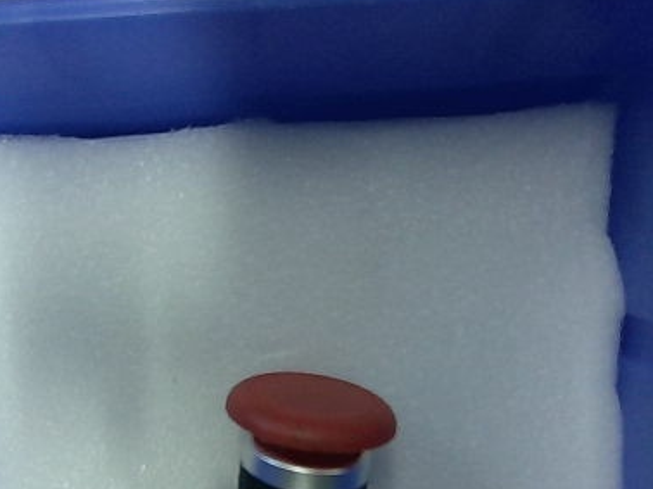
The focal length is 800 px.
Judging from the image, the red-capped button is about 0.035 m long.
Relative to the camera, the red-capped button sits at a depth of 0.163 m.
